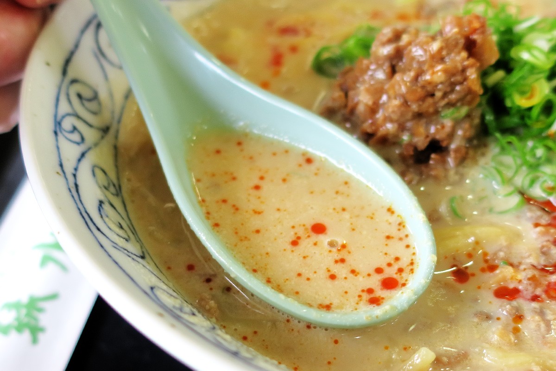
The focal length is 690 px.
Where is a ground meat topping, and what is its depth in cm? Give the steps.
Location: (419, 91)
Endpoints: (360, 130), (492, 41)
Span in pixels = sqrt((492 - 360)^2 + (130 - 41)^2) = 159 px
Physical span: about 4.6 cm
Depth = focal length * physical span / span in pixels = 690 * 4.6 / 159 = 20.0 cm
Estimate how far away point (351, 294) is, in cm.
16.9
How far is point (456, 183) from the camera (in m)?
0.20
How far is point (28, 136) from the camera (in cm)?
16.2
